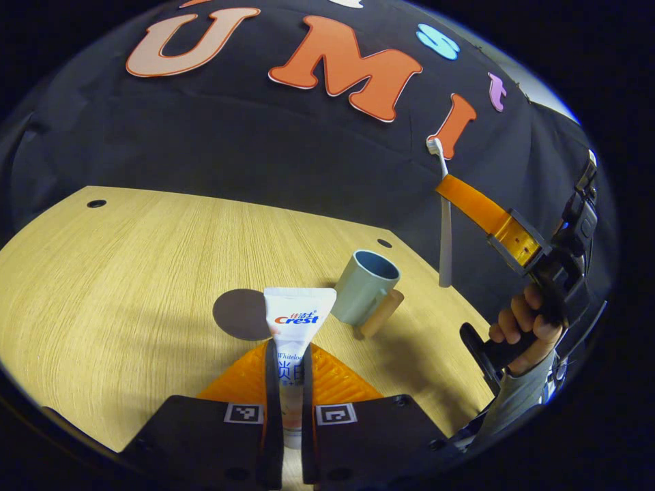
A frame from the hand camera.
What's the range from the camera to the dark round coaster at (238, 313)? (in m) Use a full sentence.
The distance between the lens and the dark round coaster at (238, 313) is 0.285 metres.
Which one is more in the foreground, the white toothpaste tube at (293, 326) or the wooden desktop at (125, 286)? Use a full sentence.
Out of the white toothpaste tube at (293, 326) and the wooden desktop at (125, 286), closest to the camera is the white toothpaste tube.
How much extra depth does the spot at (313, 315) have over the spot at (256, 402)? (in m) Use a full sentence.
From the camera, the spot at (313, 315) is more distant than the spot at (256, 402) by 0.043 metres.
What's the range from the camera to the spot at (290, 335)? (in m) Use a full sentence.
Seen from the camera, the spot at (290, 335) lies at a depth of 0.106 metres.
